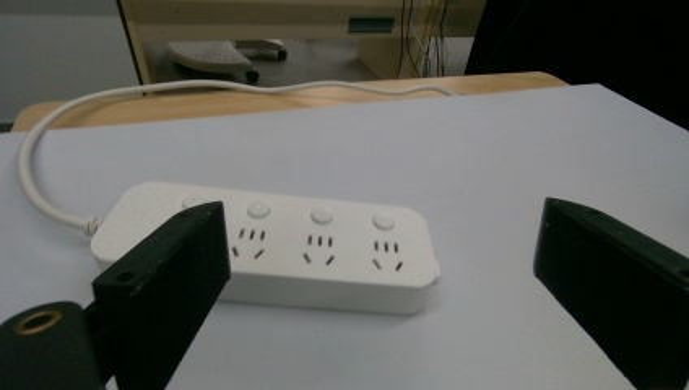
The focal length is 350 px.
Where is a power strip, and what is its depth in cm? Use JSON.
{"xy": [338, 255], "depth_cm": 21.2}
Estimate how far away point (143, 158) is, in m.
0.30
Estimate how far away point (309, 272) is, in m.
0.20
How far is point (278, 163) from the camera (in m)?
0.32
